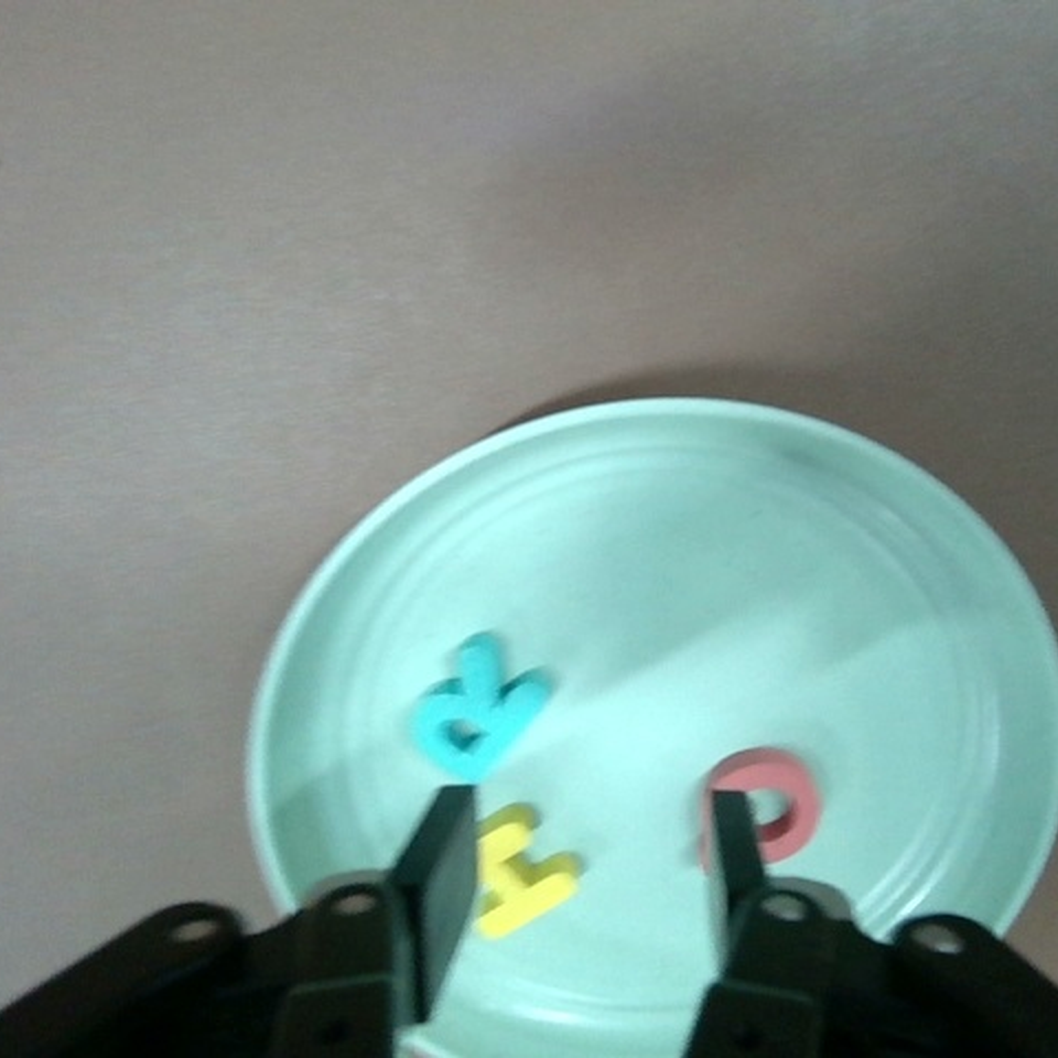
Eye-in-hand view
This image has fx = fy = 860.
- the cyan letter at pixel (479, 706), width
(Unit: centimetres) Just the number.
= 2.5
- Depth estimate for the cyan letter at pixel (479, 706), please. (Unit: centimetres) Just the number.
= 21.5
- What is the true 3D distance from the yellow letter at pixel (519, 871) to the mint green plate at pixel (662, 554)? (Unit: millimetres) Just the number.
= 98
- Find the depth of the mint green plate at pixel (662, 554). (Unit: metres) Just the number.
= 0.212
